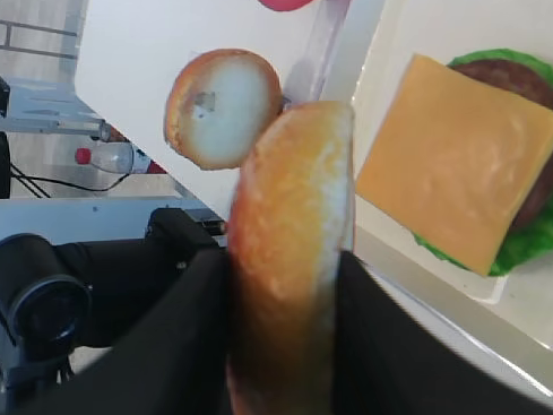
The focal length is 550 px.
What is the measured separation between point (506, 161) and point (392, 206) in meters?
0.066

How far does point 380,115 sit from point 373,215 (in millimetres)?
68

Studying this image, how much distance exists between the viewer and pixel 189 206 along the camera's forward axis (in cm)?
59.1

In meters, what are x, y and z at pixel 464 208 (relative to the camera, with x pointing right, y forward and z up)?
(0.091, 0.269, 0.000)

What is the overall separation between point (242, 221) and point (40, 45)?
285.4 cm

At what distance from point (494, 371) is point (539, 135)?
0.141 meters

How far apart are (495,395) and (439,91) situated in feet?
0.776

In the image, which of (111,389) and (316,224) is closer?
(111,389)

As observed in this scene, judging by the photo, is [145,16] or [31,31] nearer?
[145,16]

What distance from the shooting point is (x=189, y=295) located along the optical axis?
9.7 centimetres

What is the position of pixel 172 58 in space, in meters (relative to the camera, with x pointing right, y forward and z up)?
(-0.108, 0.564, 0.155)

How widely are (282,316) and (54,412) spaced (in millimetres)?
48

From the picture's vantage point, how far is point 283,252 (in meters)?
0.104

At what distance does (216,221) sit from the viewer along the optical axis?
0.581 metres

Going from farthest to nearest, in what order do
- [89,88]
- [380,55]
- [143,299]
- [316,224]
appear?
[89,88] > [143,299] > [380,55] > [316,224]

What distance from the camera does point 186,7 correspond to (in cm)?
54.5

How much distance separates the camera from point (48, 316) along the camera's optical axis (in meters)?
0.443

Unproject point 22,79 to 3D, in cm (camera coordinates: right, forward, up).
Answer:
(-54.1, 116.8, 27.2)

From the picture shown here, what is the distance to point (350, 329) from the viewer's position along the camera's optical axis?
92mm

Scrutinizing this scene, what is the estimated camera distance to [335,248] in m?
0.104

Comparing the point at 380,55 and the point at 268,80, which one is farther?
the point at 268,80

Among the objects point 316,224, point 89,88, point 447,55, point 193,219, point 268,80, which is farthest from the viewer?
point 89,88

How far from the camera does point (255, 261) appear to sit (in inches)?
4.23
